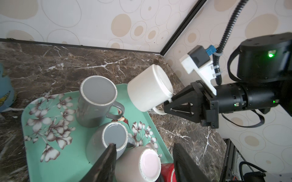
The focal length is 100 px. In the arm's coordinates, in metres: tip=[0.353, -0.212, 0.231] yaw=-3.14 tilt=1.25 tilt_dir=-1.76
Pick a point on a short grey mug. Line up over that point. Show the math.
Short grey mug: at (110, 140)
Where the gripper would land: (97, 172)
Offset right in the image ≈ -0.007 m (measured parallel to the ground, though from here the point appears right of the landing spot)
Offset up in the image ≈ 0.037 m
Image right, in the arm's axes = (cos(yaw), sin(yaw)) = (cos(-3.14), sin(-3.14)) = (-1.000, -0.002)
Image up, in the arm's axes = (-sin(yaw), cos(yaw)) = (0.002, -1.000)
Move = offset right × image right + offset up × image up = -0.007 × (-1.000, -0.002) + 0.037 × (0.002, -1.000) = (0.007, -0.037) m
New position = tip + move = (0.353, -0.212) + (0.007, -0.037) = (0.360, -0.249) m
Length of the move = √(0.007² + (-0.037)²) = 0.038 m
Lined up before moving (within 0.02 m)? 0.038 ≥ 0.02, so no
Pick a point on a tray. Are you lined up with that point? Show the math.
Tray: at (70, 165)
Where the gripper would land: (97, 172)
Offset right in the image ≈ -0.059 m
Offset up in the image ≈ 0.008 m
Image right, in the arm's axes = (cos(yaw), sin(yaw)) = (cos(-3.14), sin(-3.14)) = (-1.000, -0.002)
Image up, in the arm's axes = (-sin(yaw), cos(yaw)) = (0.002, -1.000)
Move = offset right × image right + offset up × image up = -0.059 × (-1.000, -0.002) + 0.008 × (0.002, -1.000) = (0.059, -0.008) m
New position = tip + move = (0.353, -0.212) + (0.059, -0.008) = (0.412, -0.220) m
Length of the move = √(0.059² + (-0.008)²) = 0.060 m
Lined up (within 0.02 m)? 0.060 ≥ 0.02, so no
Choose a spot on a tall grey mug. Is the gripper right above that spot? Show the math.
Tall grey mug: at (96, 100)
Where the gripper would land: (97, 172)
Offset right in the image ≈ -0.054 m
Offset up in the image ≈ 0.097 m
Image right, in the arm's axes = (cos(yaw), sin(yaw)) = (cos(-3.14), sin(-3.14)) = (-1.000, -0.002)
Image up, in the arm's axes = (-sin(yaw), cos(yaw)) = (0.002, -1.000)
Move = offset right × image right + offset up × image up = -0.054 × (-1.000, -0.002) + 0.097 × (0.002, -1.000) = (0.054, -0.097) m
New position = tip + move = (0.353, -0.212) + (0.054, -0.097) = (0.407, -0.309) m
Length of the move = √(0.054² + (-0.097)²) = 0.111 m
Lined up (within 0.02 m)? 0.111 ≥ 0.02, so no
